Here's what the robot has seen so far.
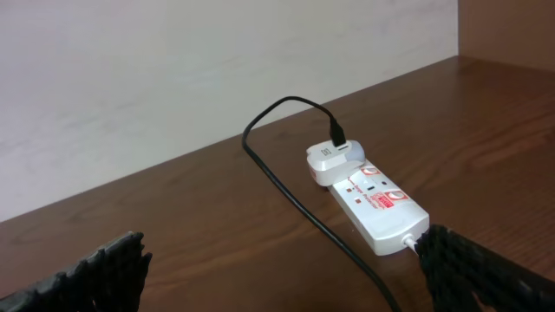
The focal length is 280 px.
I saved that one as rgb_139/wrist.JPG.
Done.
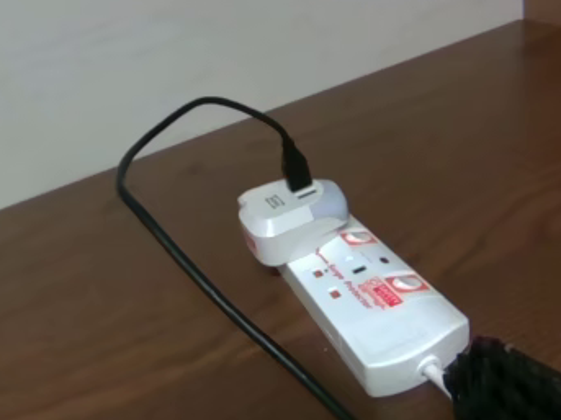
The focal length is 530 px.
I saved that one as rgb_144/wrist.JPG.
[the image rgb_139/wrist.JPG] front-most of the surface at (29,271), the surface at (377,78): surface at (29,271)
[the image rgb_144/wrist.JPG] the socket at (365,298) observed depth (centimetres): 31.7
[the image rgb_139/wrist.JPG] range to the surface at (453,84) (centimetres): 54.1
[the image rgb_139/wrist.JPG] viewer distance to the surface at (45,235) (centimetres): 49.8
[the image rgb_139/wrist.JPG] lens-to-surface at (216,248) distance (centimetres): 34.5
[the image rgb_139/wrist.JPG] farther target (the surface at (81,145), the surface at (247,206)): surface at (81,145)
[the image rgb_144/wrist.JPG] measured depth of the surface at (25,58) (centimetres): 51.3
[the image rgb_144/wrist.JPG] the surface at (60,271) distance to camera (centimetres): 43.6
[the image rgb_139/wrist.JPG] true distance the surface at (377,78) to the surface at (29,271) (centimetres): 73.7
